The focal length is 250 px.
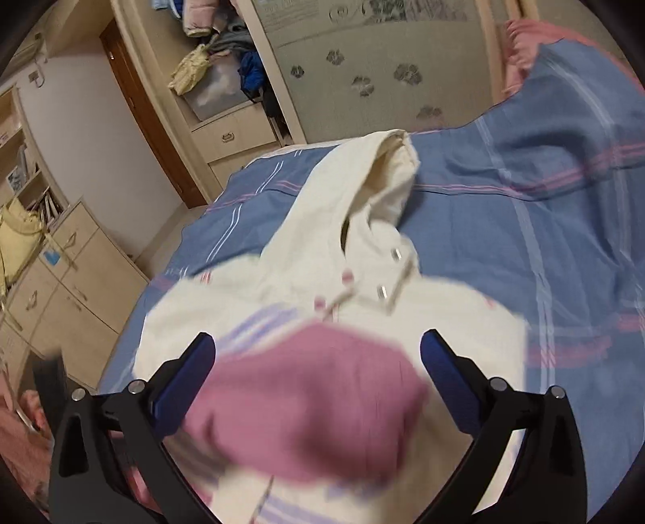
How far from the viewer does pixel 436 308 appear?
0.26 m

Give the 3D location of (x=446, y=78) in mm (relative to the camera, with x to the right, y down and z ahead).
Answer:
(420, -611, 569)

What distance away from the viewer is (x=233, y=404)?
187 millimetres

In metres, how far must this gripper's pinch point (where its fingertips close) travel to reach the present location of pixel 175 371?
0.08

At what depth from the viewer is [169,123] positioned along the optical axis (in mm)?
887

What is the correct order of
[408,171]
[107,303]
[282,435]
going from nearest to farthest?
1. [282,435]
2. [408,171]
3. [107,303]

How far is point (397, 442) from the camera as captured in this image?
151mm

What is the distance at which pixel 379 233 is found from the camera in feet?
0.99

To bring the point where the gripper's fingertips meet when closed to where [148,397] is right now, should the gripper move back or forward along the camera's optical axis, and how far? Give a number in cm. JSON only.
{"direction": "back", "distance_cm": 7.0}

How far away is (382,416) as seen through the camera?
16.2 centimetres

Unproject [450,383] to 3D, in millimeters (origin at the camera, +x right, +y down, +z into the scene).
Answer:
(50, 45, 77)

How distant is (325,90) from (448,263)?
29.01 inches

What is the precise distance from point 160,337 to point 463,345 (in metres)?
0.42

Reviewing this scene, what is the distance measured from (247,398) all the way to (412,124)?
913 millimetres

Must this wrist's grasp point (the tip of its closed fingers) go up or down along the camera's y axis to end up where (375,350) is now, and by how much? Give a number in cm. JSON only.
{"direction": "down", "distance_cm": 3.8}

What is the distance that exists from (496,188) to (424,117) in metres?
0.47

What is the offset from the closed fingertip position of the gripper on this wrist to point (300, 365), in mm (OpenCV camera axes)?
(-17, 50, 70)

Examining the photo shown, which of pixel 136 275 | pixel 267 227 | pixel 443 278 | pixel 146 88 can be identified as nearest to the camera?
pixel 443 278

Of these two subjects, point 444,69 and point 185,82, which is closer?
point 444,69

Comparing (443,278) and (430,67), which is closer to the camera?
(443,278)

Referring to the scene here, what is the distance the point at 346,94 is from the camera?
71.6 centimetres

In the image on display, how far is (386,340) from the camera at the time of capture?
0.831 ft

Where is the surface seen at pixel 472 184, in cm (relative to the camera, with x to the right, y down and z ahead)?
(31.6, -16.5, 42.7)

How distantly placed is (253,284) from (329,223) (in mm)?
141

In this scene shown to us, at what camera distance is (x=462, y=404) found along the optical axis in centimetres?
6.6

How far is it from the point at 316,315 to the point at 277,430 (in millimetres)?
145

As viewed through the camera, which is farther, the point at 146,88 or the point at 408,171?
the point at 146,88
